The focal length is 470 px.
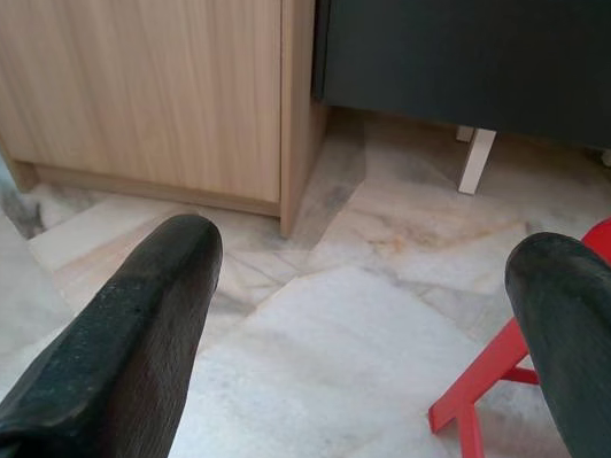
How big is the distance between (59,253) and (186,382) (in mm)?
894

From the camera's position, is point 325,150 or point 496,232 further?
point 325,150

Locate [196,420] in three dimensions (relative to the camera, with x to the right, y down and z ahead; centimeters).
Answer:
(-15.0, 26.7, 65.3)

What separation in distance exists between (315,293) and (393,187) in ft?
1.183

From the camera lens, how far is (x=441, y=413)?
2.067 ft

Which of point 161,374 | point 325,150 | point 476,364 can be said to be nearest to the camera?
point 161,374

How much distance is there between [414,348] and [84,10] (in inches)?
28.27

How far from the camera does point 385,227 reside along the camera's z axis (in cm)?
96.0

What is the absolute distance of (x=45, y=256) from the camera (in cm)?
86.3

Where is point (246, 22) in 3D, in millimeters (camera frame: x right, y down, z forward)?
(-83, -290, 661)

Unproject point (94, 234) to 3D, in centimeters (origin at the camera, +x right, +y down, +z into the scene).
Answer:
(-40.0, 1.1, 90.8)

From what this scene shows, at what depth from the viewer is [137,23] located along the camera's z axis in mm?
696

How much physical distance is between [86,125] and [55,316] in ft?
1.088

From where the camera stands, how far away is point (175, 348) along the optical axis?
0.077 m

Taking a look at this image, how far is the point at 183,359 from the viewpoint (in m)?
0.082

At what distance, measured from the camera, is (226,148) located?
81.3cm

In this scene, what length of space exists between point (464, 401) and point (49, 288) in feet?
2.251

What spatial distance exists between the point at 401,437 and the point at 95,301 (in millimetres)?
659

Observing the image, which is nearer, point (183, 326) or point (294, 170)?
point (183, 326)

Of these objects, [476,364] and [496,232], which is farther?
[496,232]

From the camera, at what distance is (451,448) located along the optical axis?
2.072 feet

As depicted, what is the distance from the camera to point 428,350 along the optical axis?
29.50 inches

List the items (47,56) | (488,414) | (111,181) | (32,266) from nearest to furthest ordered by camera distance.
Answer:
1. (488,414)
2. (47,56)
3. (32,266)
4. (111,181)
